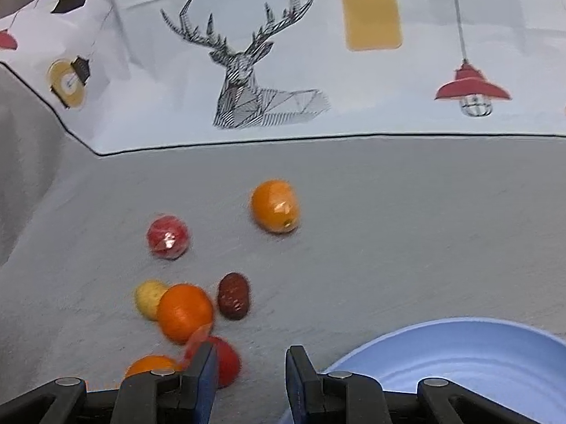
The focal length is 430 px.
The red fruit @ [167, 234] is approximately 0.032 meters in width.
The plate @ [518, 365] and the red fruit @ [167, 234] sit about 0.245 meters from each other.
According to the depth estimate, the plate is 0.192 meters from the camera.
